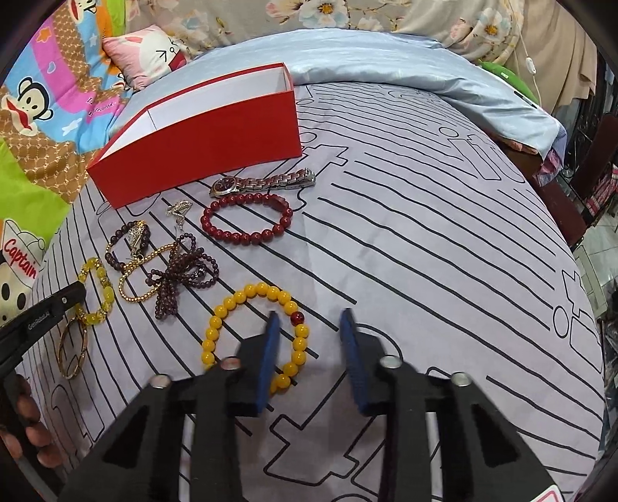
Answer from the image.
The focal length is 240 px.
> Range to point (139, 351)? No need to be exact.
0.12 metres
> Compute the depth of point (178, 153) in camera coordinates. No need to be exact.
0.18 metres
> In this picture, how far from the camera is point (423, 393)? No need to be exact.
0.06 metres
> Depth reading at point (451, 315)? No need to be exact.
0.12 metres
> What's the depth of point (263, 204) in this frame? No need to be exact.
0.18 metres
> How far away does point (354, 162) sit from the point where this was shot? No need to be exact.
0.20 metres
